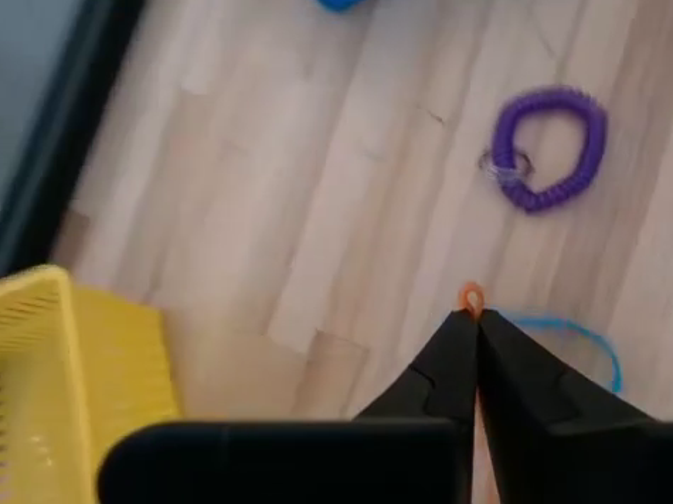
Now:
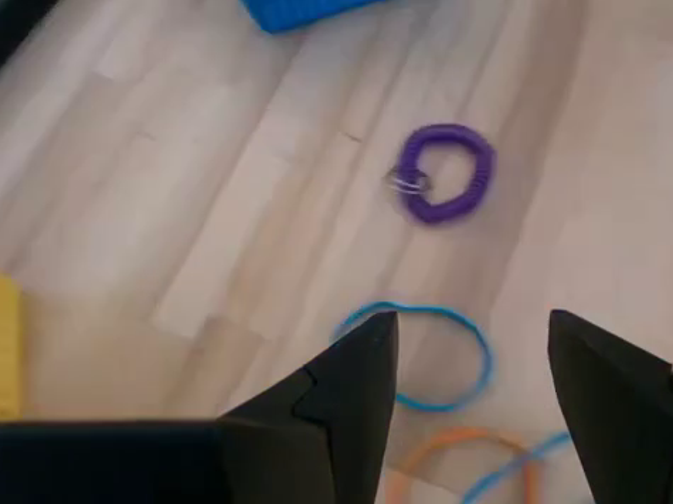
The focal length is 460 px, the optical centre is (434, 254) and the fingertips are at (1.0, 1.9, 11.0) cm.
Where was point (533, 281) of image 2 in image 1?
[666, 270]
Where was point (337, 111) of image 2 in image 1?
[418, 90]
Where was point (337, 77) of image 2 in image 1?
[415, 48]
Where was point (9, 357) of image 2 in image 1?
[163, 378]
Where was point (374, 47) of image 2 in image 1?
[453, 2]
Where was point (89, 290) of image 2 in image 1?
[212, 308]
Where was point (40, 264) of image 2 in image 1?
[169, 287]
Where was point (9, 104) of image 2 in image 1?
[122, 131]
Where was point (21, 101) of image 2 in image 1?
[130, 131]
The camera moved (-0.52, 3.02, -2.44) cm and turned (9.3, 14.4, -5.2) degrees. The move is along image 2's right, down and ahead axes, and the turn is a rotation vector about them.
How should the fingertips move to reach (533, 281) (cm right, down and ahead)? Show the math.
Match in image 1: (666, 270)
Lens distortion: small
With the camera's turn undone = (666, 270) rotated by (-9.3, -14.4, 5.2) degrees = (533, 356)
Parallax in y = 356 − 281 = 75 px
Pixels from centre = 356 − 254 = 102 px
Depth = (focal length × move down − pixels from centre × move ahead) ÷ parallax = (460 × 3.02 − 102 × (-2.44)) ÷ 75 = (1389.2 − (-248.88)) ÷ 75 = 1638.08 ÷ 75 = 21.8 cm
Right of the camera = (x − centre x) × depth ÷ focal length = (533 − 434) × 21.8 ÷ 460 = 4.7 cm
Down from the camera = (y − centre y) × depth ÷ focal length = (281 − 254) × 21.8 ÷ 460 = 1.3 cm
From the fingertips = (right, down, depth) − fingertips = (4.7, 1.3, 21.8) − (1.0, 1.9, 11.0) = (3.7, -0.6, 10.8) cm
Would closing now pinch that exact spot? no
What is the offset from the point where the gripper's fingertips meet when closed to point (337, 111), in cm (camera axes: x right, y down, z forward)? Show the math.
Match in image 1: (418, 90)
Lens distortion: small
With the camera's turn undone = (418, 90) rotated by (-9.3, -14.4, 5.2) degrees = (314, 160)
Parallax in y = 160 − 111 = 49 px
Pixels from centre = 160 − 254 = -94 px
Depth = (focal length × move down − pixels from centre × move ahead) ÷ parallax = (460 × 3.02 − (-94) × (-2.44)) ÷ 49 = (1389.2 − 229.36) ÷ 49 = 1159.84 ÷ 49 = 23.7 cm
Right of the camera = (x − centre x) × depth ÷ focal length = (337 − 434) × 23.7 ÷ 460 = -5.0 cm
Down from the camera = (y − centre y) × depth ÷ focal length = (111 − 254) × 23.7 ÷ 460 = -7.4 cm
From the fingertips = (right, down, depth) − fingertips = (-5.0, -7.4, 23.7) − (1.0, 1.9, 11.0) = (-6.0, -9.3, 12.7) cm
Would closing now pinch that exact spot? no
